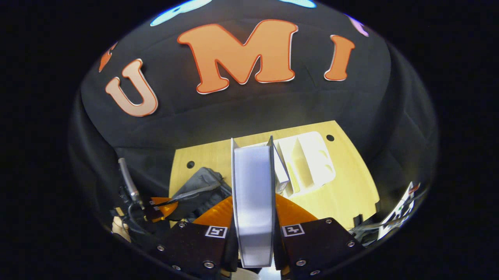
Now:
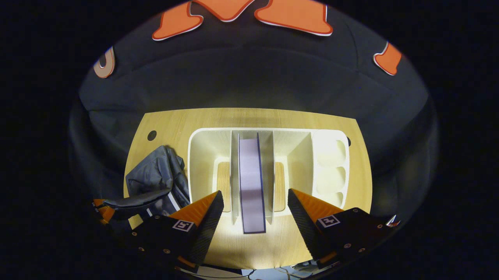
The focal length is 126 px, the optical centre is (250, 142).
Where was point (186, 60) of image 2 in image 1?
[218, 110]
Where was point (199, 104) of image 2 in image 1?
[225, 136]
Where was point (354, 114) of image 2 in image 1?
[332, 117]
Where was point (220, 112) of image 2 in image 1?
[239, 140]
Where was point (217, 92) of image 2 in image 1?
[237, 127]
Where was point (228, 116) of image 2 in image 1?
[246, 142]
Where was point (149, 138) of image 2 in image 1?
[189, 167]
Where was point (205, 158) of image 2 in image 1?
hidden
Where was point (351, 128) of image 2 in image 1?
[332, 127]
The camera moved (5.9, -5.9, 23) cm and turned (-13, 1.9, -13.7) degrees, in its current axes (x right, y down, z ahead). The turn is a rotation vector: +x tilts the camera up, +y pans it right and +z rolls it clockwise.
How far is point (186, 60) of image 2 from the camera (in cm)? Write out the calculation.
Match in image 1: (218, 110)
Lens distortion: too large to triangulate
Depth by eye ≈ 20.4 cm
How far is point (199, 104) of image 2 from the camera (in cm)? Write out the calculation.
Match in image 1: (225, 136)
Lens distortion: too large to triangulate
Depth by eye ≈ 43.0 cm
